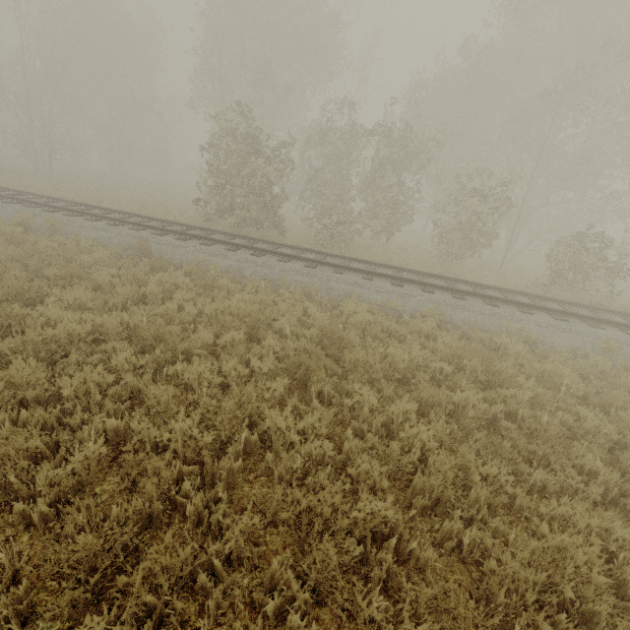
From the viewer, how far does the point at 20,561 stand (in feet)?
9.20

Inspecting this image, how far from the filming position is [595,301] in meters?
13.3

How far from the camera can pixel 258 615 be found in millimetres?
2711

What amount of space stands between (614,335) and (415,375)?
285 inches

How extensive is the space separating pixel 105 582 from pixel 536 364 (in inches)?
312

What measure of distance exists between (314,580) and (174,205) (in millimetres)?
22456

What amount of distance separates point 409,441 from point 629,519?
300cm

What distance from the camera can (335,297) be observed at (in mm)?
9312

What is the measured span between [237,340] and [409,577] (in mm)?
4380

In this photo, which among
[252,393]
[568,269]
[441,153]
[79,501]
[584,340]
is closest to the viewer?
[79,501]

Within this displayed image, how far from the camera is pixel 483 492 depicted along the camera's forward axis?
3791 millimetres

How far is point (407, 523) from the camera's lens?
3.68m

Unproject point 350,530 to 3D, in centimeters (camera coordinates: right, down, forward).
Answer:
(38, 229, 335)

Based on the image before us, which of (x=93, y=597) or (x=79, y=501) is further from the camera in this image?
(x=79, y=501)

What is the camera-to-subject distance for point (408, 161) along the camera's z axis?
16.3m

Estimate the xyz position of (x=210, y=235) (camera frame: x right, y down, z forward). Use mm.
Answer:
(-4345, -3284, 13055)

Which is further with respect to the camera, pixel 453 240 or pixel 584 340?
pixel 453 240

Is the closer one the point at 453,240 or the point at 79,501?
the point at 79,501

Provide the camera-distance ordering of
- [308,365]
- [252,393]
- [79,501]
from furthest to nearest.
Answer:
[308,365] → [252,393] → [79,501]

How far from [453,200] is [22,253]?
17.2m

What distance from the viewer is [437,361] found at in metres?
6.30

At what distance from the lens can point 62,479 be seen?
3.31 meters
